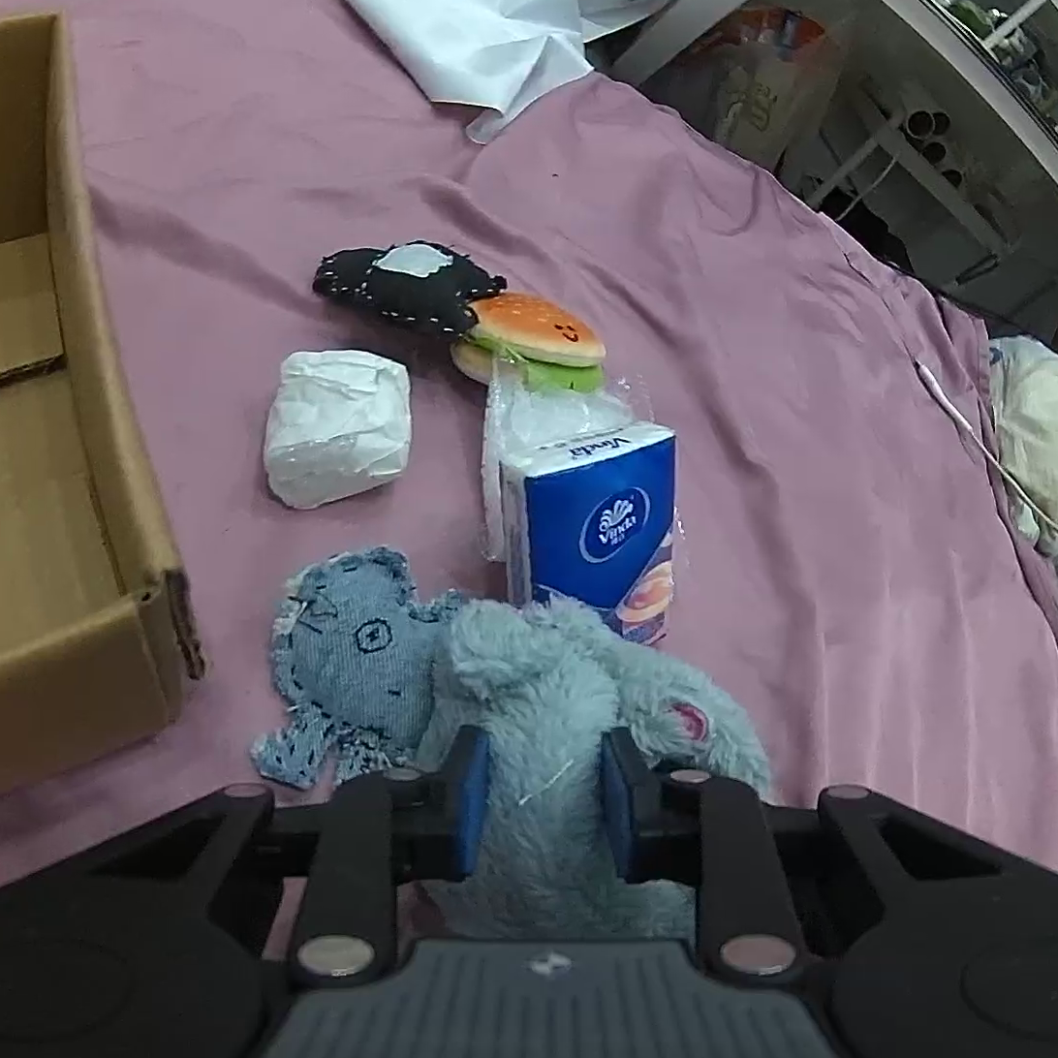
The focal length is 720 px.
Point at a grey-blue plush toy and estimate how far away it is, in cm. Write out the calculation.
Pixel: (353, 640)
Opposite edges: (326, 755), (386, 548)
Span in pixels = √((386 - 326)² + (755 - 548)²) = 216 px
Real span ≈ 5.7 cm
Depth = focal length × real span / span in pixels = 720 × 5.7 / 216 = 19.0 cm
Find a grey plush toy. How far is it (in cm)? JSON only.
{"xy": [546, 675], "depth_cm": 15.5}
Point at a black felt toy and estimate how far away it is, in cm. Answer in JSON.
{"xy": [418, 286], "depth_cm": 22.6}
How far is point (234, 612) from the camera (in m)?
0.184
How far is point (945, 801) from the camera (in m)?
0.290
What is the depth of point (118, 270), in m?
0.207
